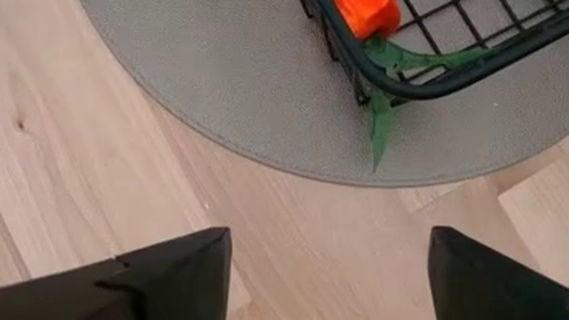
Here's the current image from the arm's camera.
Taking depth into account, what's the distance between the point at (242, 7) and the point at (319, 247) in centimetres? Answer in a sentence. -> The direct distance between the point at (242, 7) and the point at (319, 247) works out to 14.1 cm.
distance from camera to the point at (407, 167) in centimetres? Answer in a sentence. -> The camera sees the point at (407, 167) at a depth of 28.5 cm.
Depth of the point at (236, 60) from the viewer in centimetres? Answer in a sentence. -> In camera coordinates, the point at (236, 60) has a depth of 29.0 cm.
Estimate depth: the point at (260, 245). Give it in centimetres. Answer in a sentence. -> As far as I can tell, the point at (260, 245) is 27.5 cm from the camera.
